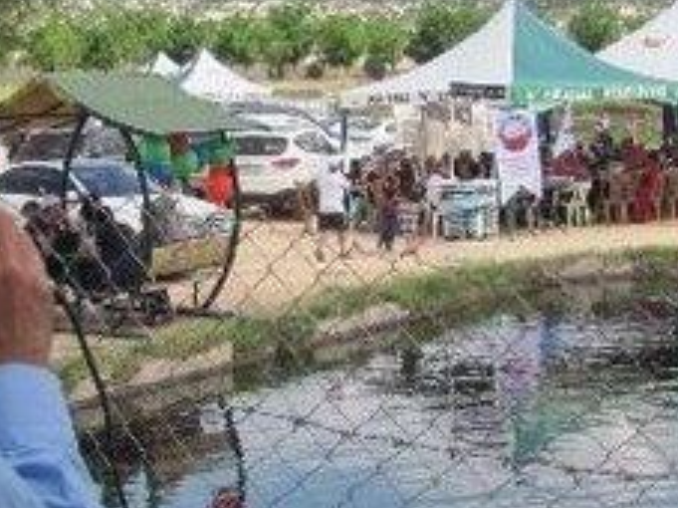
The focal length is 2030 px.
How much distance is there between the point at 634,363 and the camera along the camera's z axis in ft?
57.3

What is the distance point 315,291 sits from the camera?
19979 mm

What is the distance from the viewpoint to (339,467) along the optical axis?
1199 centimetres

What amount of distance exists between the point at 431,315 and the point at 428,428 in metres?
6.60

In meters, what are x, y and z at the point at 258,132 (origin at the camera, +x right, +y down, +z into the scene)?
(-1.18, -1.77, 29.82)

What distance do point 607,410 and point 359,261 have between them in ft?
26.8

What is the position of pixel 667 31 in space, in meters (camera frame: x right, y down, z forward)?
(4.63, -3.13, 28.52)

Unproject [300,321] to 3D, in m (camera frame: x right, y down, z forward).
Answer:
(-0.35, 0.61, 18.38)

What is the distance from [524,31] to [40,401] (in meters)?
25.3

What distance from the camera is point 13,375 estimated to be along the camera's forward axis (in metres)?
1.71

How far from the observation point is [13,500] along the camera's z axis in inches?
58.5

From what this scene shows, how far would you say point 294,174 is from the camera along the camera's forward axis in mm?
29280

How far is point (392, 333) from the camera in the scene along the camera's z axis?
1915 centimetres

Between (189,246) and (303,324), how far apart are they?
249 centimetres

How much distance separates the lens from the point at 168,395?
628 inches

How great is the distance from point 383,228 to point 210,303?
5.49 m

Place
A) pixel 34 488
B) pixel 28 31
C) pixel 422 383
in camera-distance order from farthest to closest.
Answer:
pixel 28 31
pixel 422 383
pixel 34 488

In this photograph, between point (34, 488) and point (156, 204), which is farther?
point (156, 204)

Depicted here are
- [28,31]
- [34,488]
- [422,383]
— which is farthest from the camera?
[28,31]

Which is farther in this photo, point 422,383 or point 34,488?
point 422,383

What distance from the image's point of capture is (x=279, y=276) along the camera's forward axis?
861 inches

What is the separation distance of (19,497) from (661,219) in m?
27.3
